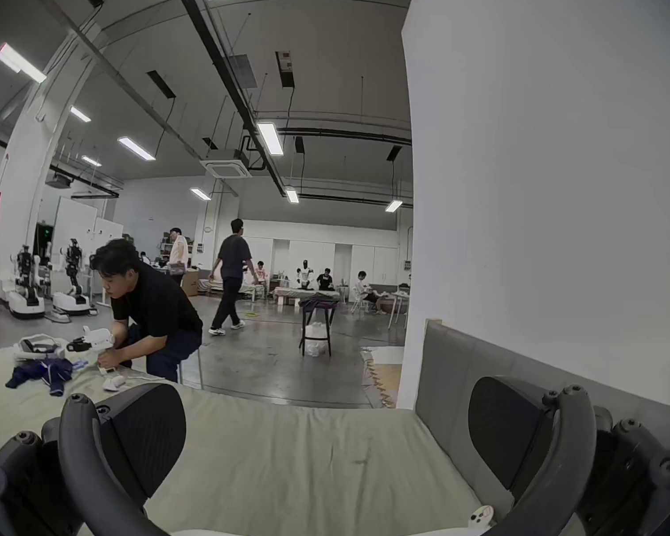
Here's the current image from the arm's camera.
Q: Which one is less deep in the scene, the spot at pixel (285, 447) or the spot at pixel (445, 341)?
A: spot at pixel (285, 447)
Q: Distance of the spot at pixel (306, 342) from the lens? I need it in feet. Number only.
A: 10.0
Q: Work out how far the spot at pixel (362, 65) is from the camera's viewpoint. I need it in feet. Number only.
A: 13.8
